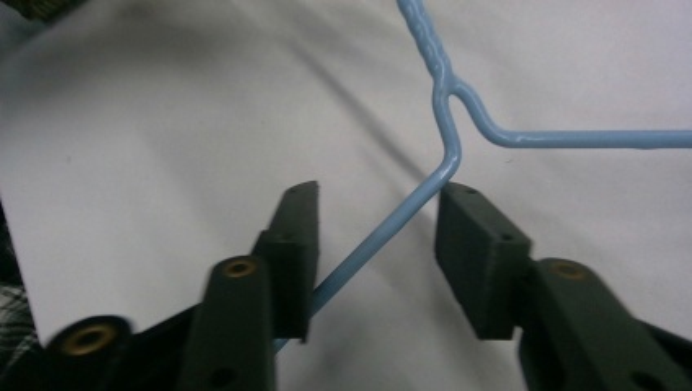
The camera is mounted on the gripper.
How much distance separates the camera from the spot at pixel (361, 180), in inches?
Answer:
5.3 in
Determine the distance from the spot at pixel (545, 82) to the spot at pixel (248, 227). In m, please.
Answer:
0.125 m
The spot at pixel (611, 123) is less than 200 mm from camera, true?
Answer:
yes
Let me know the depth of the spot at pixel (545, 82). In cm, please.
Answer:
13.0 cm
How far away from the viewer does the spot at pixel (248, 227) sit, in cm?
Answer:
13.8 cm
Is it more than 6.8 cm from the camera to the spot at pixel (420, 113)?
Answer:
yes
